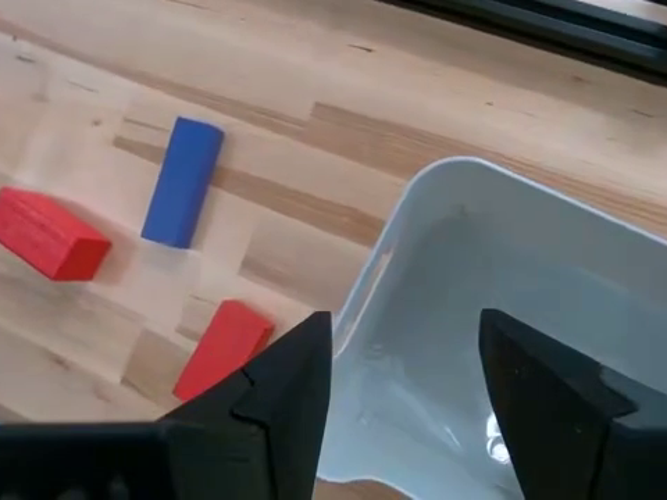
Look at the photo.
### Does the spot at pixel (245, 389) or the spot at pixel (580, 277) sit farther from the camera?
The spot at pixel (580, 277)

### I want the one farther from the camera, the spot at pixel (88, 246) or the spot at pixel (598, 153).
The spot at pixel (88, 246)

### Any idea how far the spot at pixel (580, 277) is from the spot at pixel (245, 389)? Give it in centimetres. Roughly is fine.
Around 22 centimeters

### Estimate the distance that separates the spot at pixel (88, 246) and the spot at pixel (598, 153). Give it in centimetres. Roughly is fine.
Around 30 centimeters

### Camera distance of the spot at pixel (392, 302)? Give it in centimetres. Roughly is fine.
Around 26 centimeters

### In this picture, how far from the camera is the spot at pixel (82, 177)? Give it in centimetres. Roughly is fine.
Around 30 centimeters

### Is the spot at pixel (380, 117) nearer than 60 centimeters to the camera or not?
Yes

